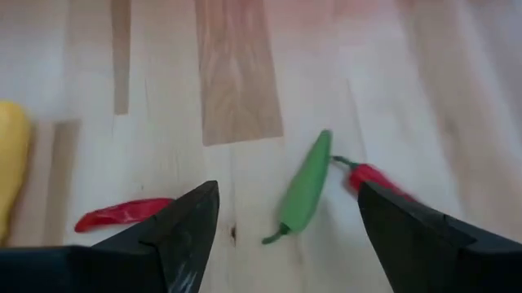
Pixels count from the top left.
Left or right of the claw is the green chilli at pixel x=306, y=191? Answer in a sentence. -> The side of the gripper that the green chilli at pixel x=306, y=191 is on is the right.
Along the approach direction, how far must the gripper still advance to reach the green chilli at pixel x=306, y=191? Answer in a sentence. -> The approach-axis offset between the TCP and the green chilli at pixel x=306, y=191 is 2.0 centimeters.
